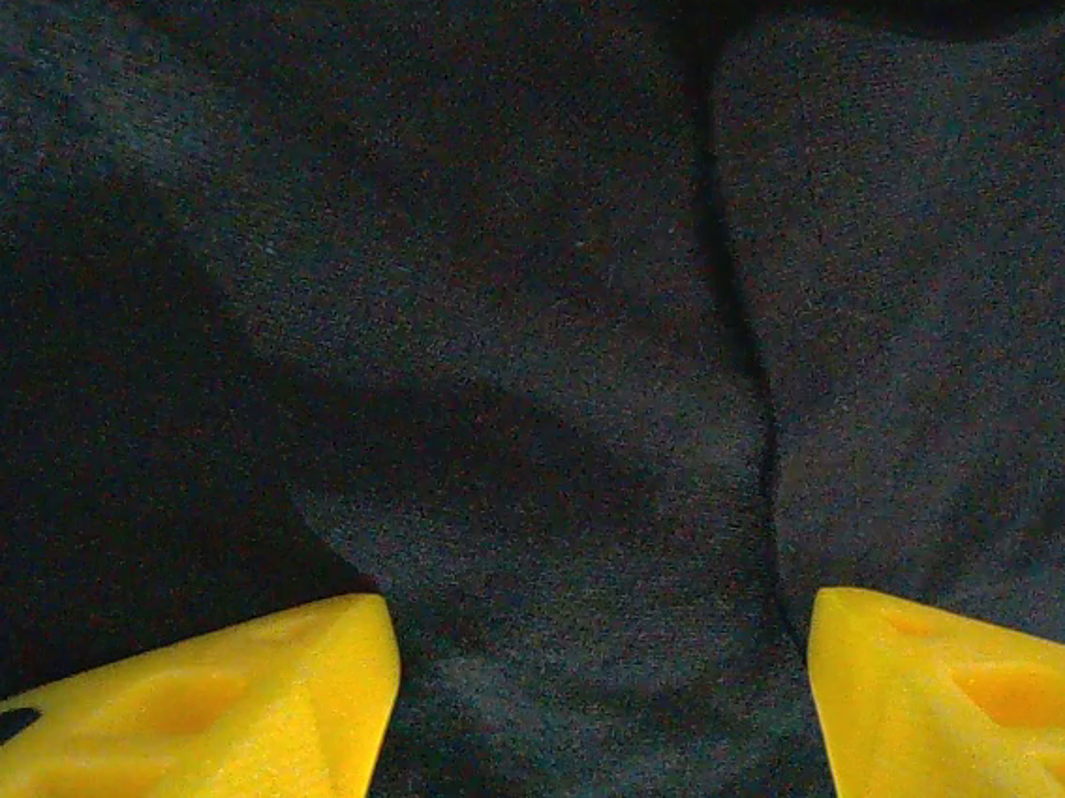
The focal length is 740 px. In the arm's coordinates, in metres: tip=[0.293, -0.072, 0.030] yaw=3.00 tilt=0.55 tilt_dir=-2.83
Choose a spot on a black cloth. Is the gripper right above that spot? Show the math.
Black cloth: pixel (590, 280)
Where the gripper would land: (570, 601)
Gap right in the image ≈ 0.003 m
Gap up in the image ≈ 0.043 m
Image right, in the arm's axes = (cos(yaw), sin(yaw)) = (cos(3.00), sin(3.00)) = (-0.990, 0.141)
Image up, in the arm's axes = (-sin(yaw), cos(yaw)) = (-0.141, -0.990)
Move = gap right × image right + gap up × image up = 0.003 × (-0.990, 0.141) + 0.043 × (-0.141, -0.990) = (-0.009, -0.042) m
Goal = tip + move = (0.293, -0.072) + (-0.009, -0.042) = (0.284, -0.114) m
Distance to move = √((-0.009)² + (-0.042)²) = 0.043 m
Lined up (within 0.02 m)? 0.043 ≥ 0.02, so no
